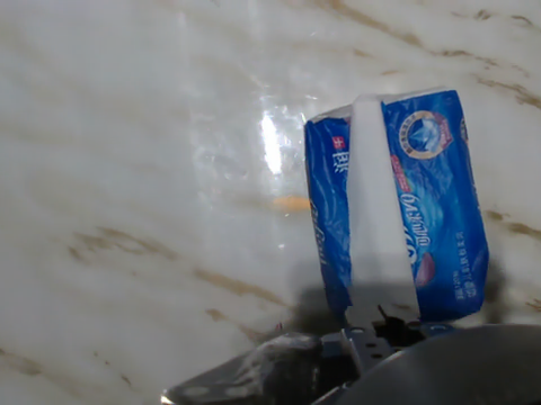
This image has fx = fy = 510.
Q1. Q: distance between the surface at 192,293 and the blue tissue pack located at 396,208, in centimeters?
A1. About 15.3 centimeters apart.

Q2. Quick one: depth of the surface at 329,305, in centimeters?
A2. Maybe 34.3 centimeters.

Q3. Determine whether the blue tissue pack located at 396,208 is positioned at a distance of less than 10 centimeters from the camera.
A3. no

